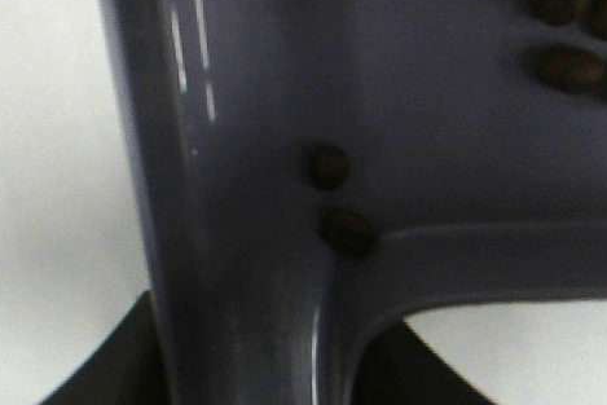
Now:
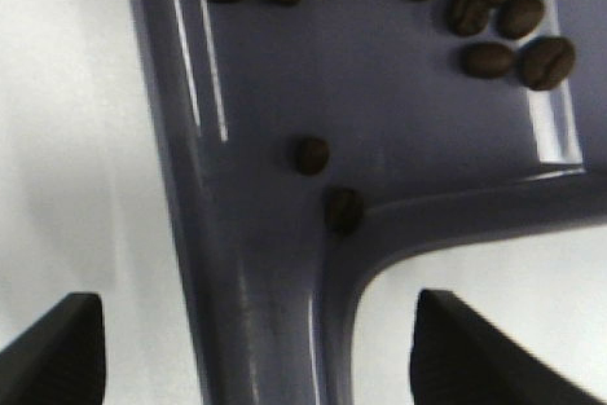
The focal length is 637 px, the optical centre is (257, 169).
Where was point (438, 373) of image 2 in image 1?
on the gripper
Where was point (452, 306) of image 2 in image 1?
on the gripper
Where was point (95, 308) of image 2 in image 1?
on the gripper
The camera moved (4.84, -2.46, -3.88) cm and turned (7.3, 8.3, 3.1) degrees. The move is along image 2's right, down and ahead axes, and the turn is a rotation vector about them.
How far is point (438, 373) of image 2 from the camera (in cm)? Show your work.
Match in image 1: it moves with the camera, so can't triangulate
Depth ≈ 10.7 cm
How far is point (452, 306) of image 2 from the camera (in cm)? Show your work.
Match in image 1: it moves with the camera, so can't triangulate
Depth ≈ 10.9 cm
